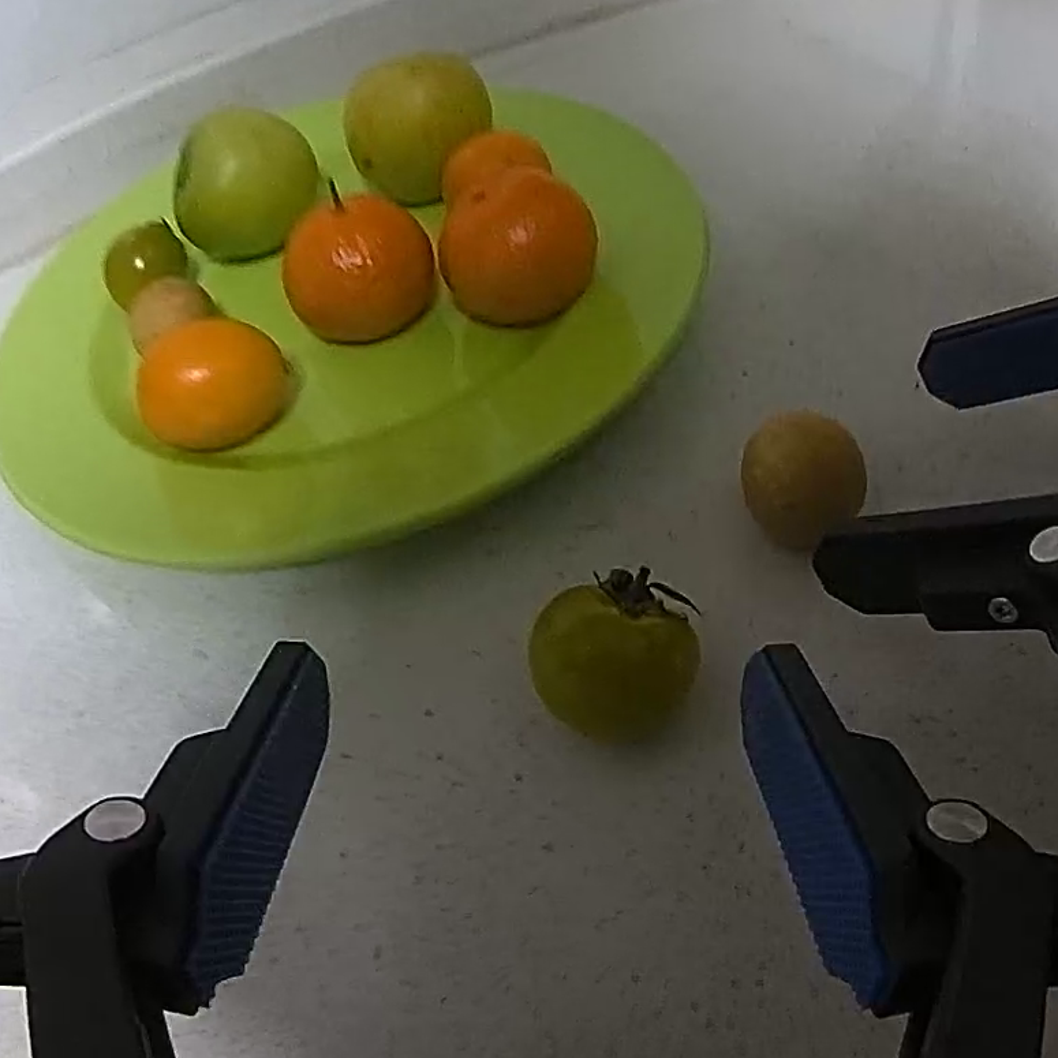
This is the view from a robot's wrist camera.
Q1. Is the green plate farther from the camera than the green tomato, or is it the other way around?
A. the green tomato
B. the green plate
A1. B. the green plate

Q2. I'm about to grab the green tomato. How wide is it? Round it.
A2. 1 in.

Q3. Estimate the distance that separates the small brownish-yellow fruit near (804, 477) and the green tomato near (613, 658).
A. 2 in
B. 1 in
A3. A. 2 in

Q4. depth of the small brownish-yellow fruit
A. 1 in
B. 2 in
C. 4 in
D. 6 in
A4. D. 6 in

